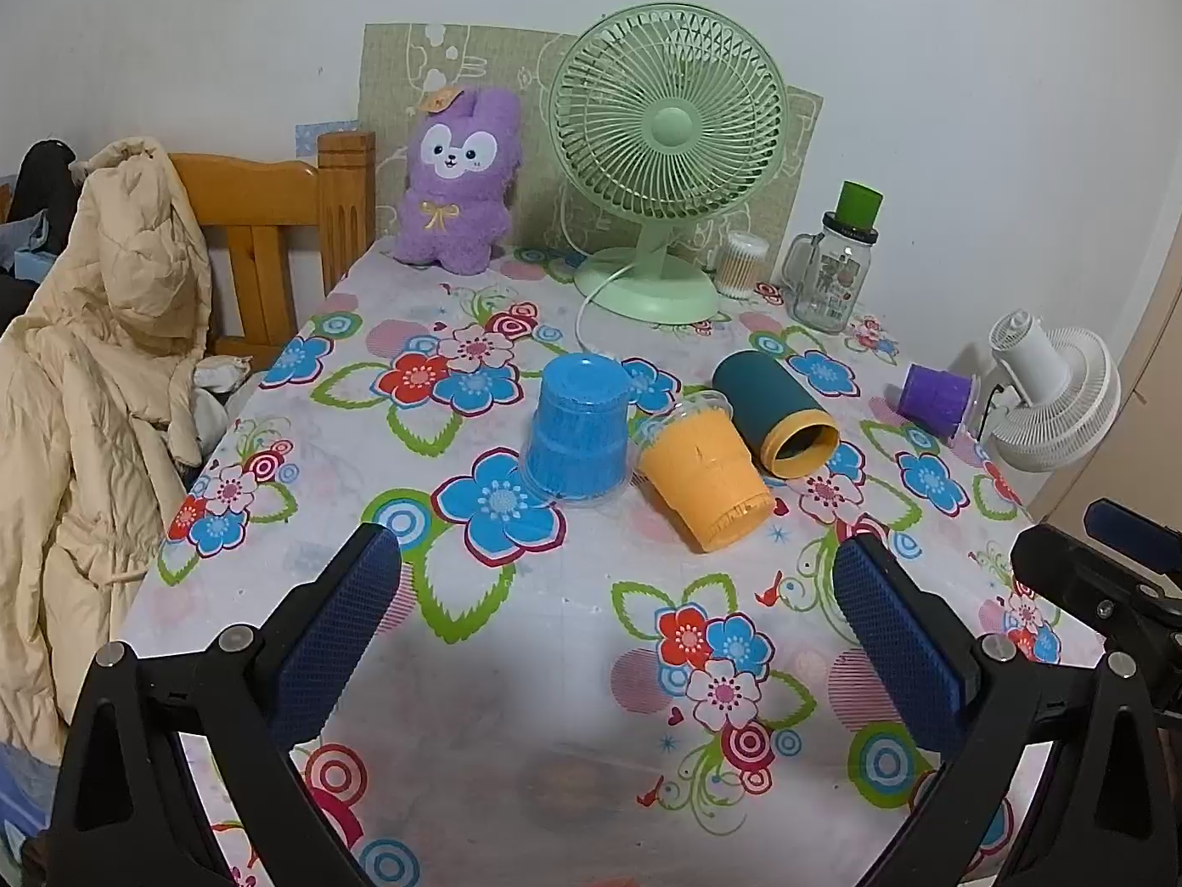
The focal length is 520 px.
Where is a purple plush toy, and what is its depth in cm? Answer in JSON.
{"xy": [459, 183], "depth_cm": 53.1}
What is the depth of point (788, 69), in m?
0.563
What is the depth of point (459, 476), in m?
0.333
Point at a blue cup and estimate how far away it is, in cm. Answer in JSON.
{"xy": [581, 435], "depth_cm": 30.3}
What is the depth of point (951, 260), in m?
0.729
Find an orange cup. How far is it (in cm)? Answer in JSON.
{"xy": [706, 474], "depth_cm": 29.9}
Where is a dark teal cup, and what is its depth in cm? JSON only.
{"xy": [773, 415], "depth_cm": 36.9}
